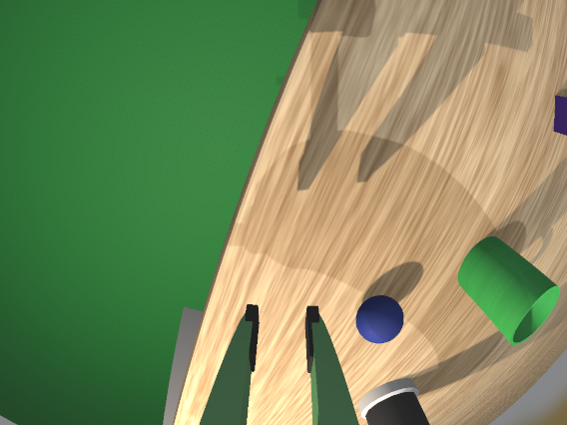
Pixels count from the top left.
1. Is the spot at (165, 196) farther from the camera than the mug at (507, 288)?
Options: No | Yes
Yes
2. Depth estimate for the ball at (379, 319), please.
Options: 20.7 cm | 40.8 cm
20.7 cm
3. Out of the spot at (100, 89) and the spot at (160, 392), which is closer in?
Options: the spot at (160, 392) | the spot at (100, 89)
the spot at (100, 89)
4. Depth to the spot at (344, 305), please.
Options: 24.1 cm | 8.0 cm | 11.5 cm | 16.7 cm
24.1 cm
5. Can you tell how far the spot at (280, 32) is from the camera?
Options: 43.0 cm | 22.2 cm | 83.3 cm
83.3 cm
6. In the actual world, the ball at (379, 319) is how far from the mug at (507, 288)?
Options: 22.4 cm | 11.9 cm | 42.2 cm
11.9 cm
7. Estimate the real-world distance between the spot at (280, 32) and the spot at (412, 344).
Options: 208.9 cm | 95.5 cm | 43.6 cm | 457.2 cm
95.5 cm
